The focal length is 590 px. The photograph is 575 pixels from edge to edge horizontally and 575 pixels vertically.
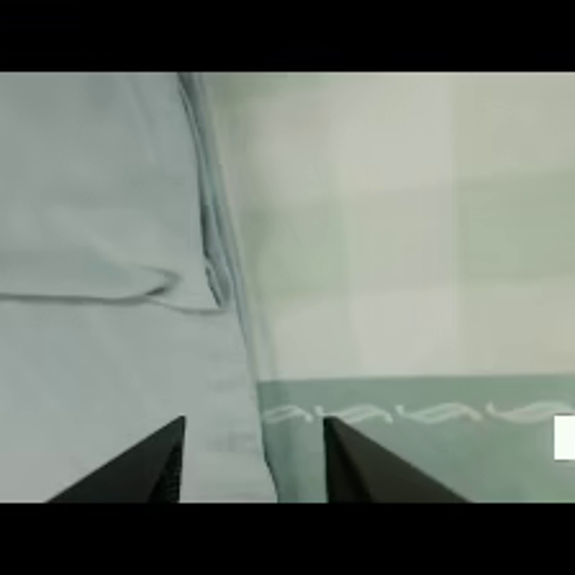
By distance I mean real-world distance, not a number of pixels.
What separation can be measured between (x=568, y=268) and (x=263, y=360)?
13.1 centimetres

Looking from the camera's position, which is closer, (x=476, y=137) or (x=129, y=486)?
(x=129, y=486)

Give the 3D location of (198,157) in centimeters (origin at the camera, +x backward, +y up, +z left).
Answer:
(-23.4, 6.4, 2.0)

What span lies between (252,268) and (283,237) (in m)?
0.02

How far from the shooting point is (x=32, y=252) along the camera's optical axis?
0.28 meters

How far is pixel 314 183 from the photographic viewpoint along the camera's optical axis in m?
0.23

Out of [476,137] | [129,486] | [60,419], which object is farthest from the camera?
[60,419]

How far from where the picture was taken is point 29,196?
26.5cm

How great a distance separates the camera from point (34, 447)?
1.173 ft

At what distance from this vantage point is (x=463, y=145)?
0.20 metres

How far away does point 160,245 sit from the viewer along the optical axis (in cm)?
25.7

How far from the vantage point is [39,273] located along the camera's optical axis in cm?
28.6

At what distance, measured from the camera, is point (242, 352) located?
0.912 ft

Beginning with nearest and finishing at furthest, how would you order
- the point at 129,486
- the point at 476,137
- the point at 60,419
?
the point at 129,486 < the point at 476,137 < the point at 60,419

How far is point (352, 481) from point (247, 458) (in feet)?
0.51

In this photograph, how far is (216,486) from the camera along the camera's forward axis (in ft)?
1.08

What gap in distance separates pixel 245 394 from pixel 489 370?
0.365ft

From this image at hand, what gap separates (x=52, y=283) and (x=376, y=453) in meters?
0.19

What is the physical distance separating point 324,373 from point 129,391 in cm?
10.9

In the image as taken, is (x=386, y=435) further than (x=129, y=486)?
Yes

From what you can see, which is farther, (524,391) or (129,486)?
(524,391)

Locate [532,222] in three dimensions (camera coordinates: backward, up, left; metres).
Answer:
(-0.210, 0.035, -0.101)

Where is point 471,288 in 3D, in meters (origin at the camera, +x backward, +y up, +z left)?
(-0.229, 0.012, -0.086)
